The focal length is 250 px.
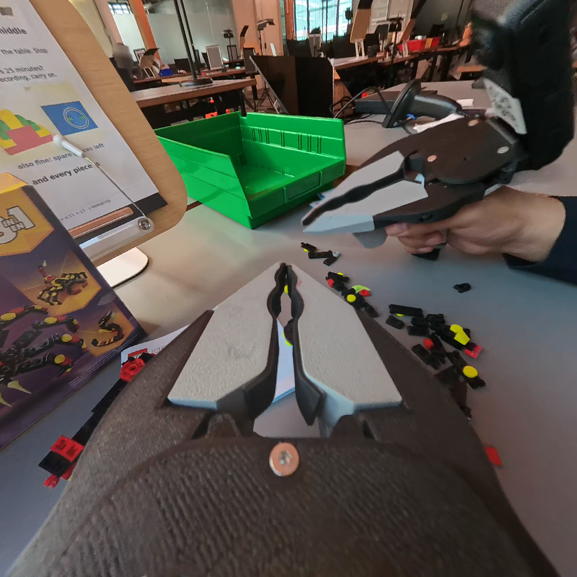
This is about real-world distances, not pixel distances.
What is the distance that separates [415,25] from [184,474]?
691.3cm

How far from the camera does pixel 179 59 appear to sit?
15.471 ft

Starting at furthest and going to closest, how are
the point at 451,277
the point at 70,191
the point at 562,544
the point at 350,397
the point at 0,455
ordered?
the point at 451,277, the point at 70,191, the point at 0,455, the point at 562,544, the point at 350,397

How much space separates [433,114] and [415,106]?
0.05m

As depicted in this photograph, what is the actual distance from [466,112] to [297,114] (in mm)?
414

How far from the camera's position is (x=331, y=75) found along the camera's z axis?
31.73 inches

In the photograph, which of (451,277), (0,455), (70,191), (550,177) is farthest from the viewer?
(550,177)

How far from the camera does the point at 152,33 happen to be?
497.0 centimetres

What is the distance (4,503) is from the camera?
14.4 centimetres

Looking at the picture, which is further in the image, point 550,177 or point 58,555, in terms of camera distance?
point 550,177

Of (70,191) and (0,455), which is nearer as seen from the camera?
(0,455)

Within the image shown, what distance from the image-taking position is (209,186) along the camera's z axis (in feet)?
1.22

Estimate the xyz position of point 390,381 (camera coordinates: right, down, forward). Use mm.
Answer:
(29, 26, 70)

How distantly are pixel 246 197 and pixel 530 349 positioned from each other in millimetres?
312

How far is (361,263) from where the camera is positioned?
0.28m

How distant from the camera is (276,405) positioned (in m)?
0.17

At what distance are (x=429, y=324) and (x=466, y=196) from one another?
10.3 cm

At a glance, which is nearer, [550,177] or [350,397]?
[350,397]

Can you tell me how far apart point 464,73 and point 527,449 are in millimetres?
2819

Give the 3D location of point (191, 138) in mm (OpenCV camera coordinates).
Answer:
(-194, -297, 488)

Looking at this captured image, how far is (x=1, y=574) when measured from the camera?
0.403 feet

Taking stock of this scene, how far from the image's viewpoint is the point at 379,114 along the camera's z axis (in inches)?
28.98

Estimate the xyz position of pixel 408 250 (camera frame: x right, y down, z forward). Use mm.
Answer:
(130, -41, 268)
